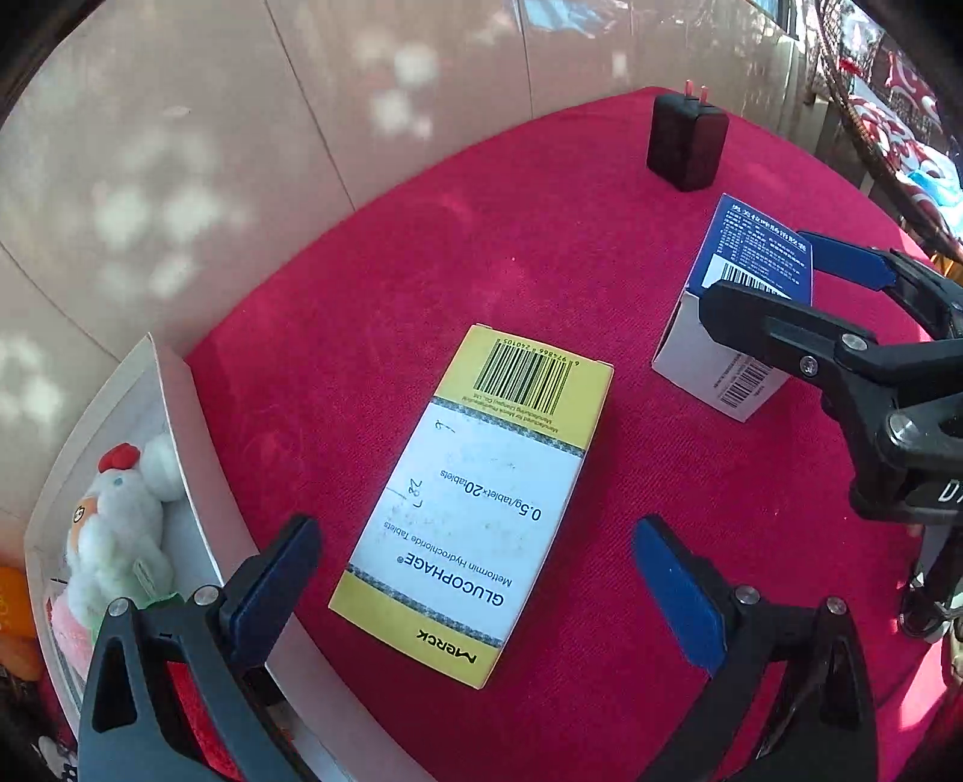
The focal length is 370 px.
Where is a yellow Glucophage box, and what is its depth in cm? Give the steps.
Pixel: (475, 504)
Endpoints: (398, 458), (556, 534)
Apparent size = √((556 − 398)² + (534 − 458)²) = 175 px
Real size ≈ 5.6 cm
Depth = focal length × real size ÷ apparent size = 370 × 5.6 ÷ 175 = 11.8 cm
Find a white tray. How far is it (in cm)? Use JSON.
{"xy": [198, 480], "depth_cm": 11.7}
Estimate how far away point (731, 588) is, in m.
0.065
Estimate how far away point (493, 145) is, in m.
0.249
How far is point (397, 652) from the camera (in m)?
0.112
